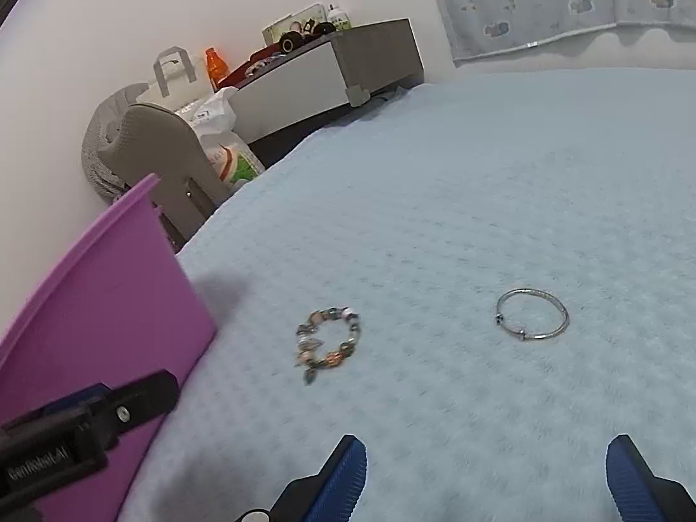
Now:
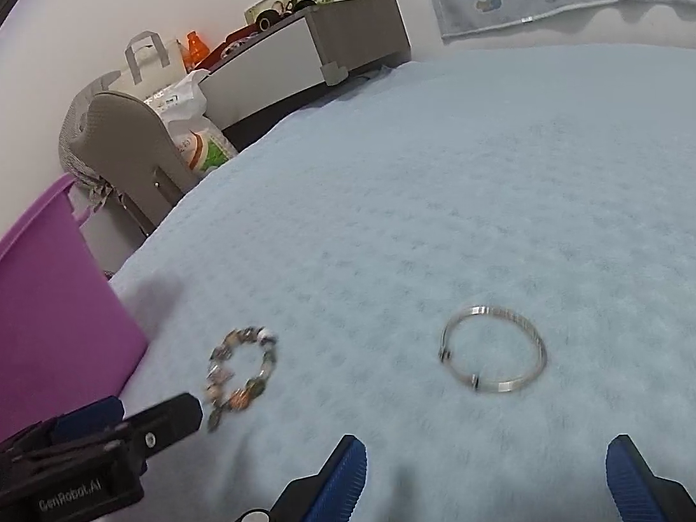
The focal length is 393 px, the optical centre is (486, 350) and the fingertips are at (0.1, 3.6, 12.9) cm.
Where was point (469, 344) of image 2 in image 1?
[515, 312]
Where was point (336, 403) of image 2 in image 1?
[420, 354]
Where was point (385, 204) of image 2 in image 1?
[434, 216]
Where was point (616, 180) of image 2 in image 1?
[614, 199]
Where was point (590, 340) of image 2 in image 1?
[598, 308]
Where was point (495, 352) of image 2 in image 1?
[534, 317]
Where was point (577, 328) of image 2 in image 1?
[589, 300]
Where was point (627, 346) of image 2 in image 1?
[623, 312]
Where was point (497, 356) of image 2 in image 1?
[536, 319]
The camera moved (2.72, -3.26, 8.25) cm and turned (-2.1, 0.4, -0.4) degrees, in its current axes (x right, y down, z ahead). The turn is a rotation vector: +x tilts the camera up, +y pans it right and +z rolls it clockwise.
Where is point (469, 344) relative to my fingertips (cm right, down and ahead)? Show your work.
In image 1: (515, 312)
Lens distortion: small
Corrected for the turn = (515, 312) rotated by (2.1, -0.4, 0.4) degrees = (513, 298)
Disparity in y = 298 - 344 = -46 px
Pixels from centre = 298 - 350 = -52 px
Depth = (focal length * move down - pixels from centre * move ahead) / disparity = (393 * (-3.26) - (-52) * 8.25) / (-46) = (-1281.18 - (-429)) / (-46) = -852.18 / (-46) = 18.5 cm
Right of the camera = (x - centre x) * depth / focal length = (469 - 486) * 18.5 / 393 = -0.8 cm
Down from the camera = (y - centre y) * depth / focal length = (344 - 350) * 18.5 / 393 = -0.3 cm
Offset = (right, down, depth) - fingertips = (-0.8, -0.3, 18.5) - (0.1, 3.6, 12.9) = (-0.9, -3.9, 5.6) cm
Would closing now pinch that exact spot? no
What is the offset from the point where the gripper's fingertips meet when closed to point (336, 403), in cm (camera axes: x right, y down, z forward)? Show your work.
In image 1: (420, 354)
Lens distortion: too large to triangulate
Depth by eye ~ 17.9 cm
Right of the camera ~ -7.3 cm
Down from the camera ~ 2.5 cm
Offset = (right, down, depth) - fingertips = (-7.3, 2.5, 17.9) - (0.1, 3.6, 12.9) = (-7.4, -1.1, 5.0) cm
Would closing now pinch that exact spot? no
